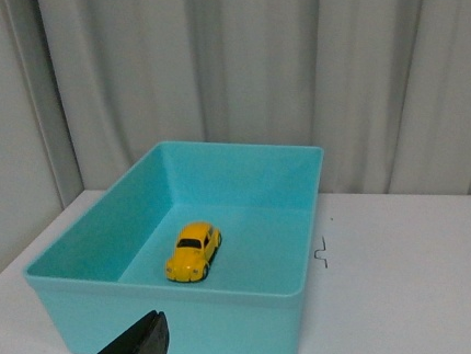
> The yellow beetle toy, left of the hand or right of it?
Left
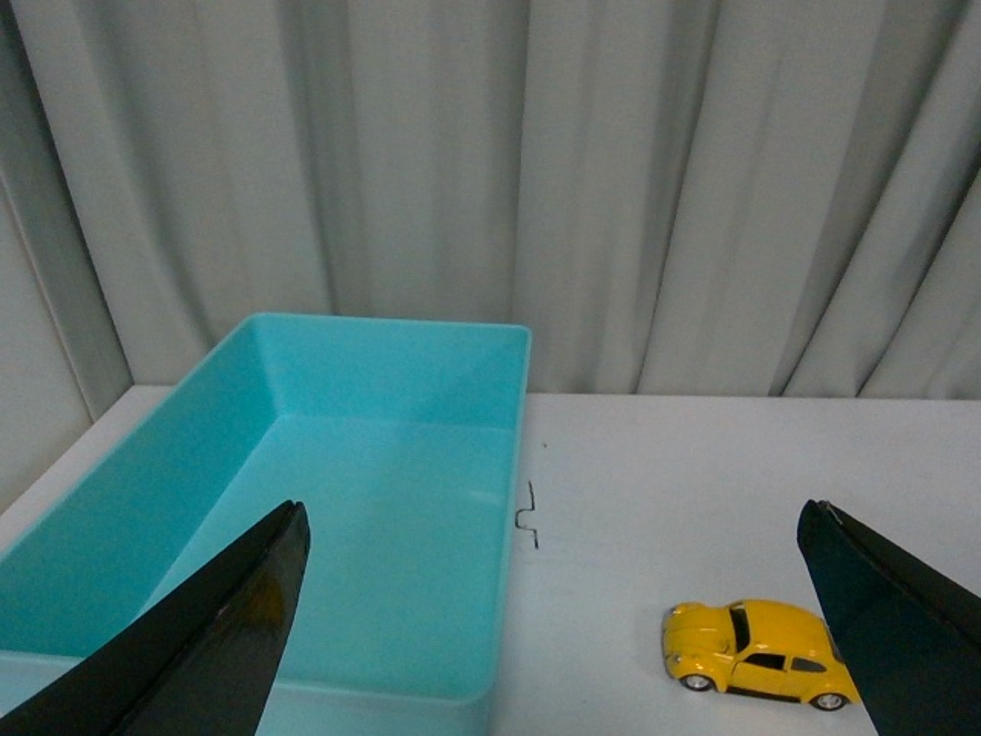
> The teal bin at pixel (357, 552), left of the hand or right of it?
Left
